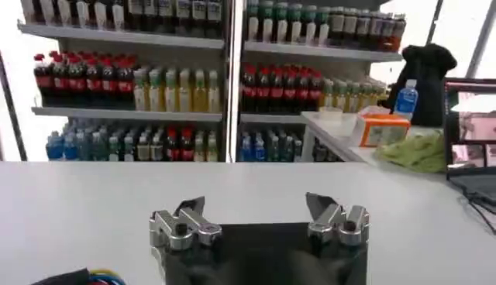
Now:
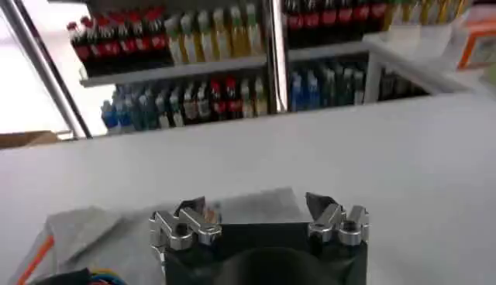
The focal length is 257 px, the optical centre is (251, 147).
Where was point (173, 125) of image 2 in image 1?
hidden
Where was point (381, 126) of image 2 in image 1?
[297, 178]
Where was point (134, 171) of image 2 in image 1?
[91, 191]
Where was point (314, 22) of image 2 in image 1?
[264, 94]
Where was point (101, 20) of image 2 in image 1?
[71, 57]
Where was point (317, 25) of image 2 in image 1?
[267, 97]
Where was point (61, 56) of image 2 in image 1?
[12, 80]
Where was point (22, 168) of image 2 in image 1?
out of view
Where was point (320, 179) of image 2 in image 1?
[245, 209]
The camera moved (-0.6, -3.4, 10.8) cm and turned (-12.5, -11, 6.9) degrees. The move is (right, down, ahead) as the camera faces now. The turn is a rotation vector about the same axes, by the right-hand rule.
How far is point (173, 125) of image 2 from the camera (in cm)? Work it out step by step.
In image 1: hidden, so can't triangulate
Depth ≈ 133.0 cm
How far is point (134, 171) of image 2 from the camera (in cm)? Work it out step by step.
In image 1: (91, 191)
Lens distortion: small
Without the rotation = (91, 191) rotated by (12.5, 11, -6.9) degrees = (157, 147)
Parallax in y = 147 − 171 = -24 px
Pixels from centre = 147 − 147 = 0 px
Depth = (focal length × move down − pixels from centre × move ahead) ÷ parallax = (257 × (-3.4) − 0 × 10.8) ÷ (-24) = (-873.8 − 0) ÷ (-24) = -873.8 ÷ (-24) = 36.4 cm
